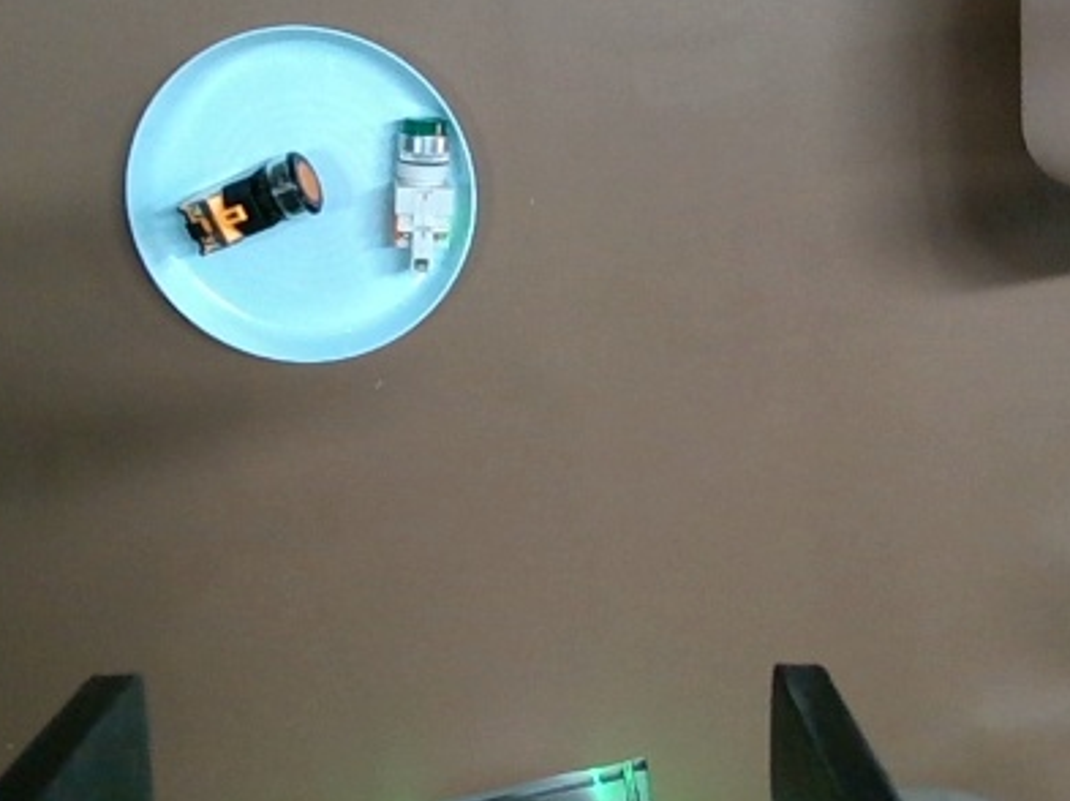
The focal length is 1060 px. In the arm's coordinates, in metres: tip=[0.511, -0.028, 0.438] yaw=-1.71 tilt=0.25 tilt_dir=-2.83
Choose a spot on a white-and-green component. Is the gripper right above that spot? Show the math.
White-and-green component: pixel (423, 192)
Going straight down, the gripper lands at: (424, 167)
Error right in the image ≈ -0.001 m
Error up in the image ≈ -0.012 m
Image right, in the arm's axes = (cos(yaw), sin(yaw)) = (cos(-1.71), sin(-1.71)) = (-0.139, -0.990)
Image up, in the arm's axes = (-sin(yaw), cos(yaw)) = (0.990, -0.139)
Move = error right × image right + error up × image up = -0.001 × (-0.139, -0.990) + (-0.012) × (0.990, -0.139) = (-0.012, 0.003) m
New position = tip + move = (0.511, -0.028) + (-0.012, 0.003) = (0.499, -0.025) m
Length of the move = √((-0.012)² + 0.003²) = 0.012 m
Lined up (within 0.02 m)? 0.012 < 0.02, so yes
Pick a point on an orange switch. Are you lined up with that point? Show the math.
Orange switch: pixel (249, 205)
Going straight down, the gripper lands at: (424, 167)
Error right in the image ≈ -0.092 m
Error up in the image ≈ -0.015 m
Image right, in the arm's axes = (cos(yaw), sin(yaw)) = (cos(-1.71), sin(-1.71)) = (-0.139, -0.990)
Image up, in the arm's axes = (-sin(yaw), cos(yaw)) = (0.990, -0.139)
Move = error right × image right + error up × image up = -0.092 × (-0.139, -0.990) + (-0.015) × (0.990, -0.139) = (-0.002, 0.093) m
New position = tip + move = (0.511, -0.028) + (-0.002, 0.093) = (0.509, 0.065) m
Length of the move = √((-0.002)² + 0.093²) = 0.093 m
Lined up (within 0.02 m)? 0.093 ≥ 0.02, so no
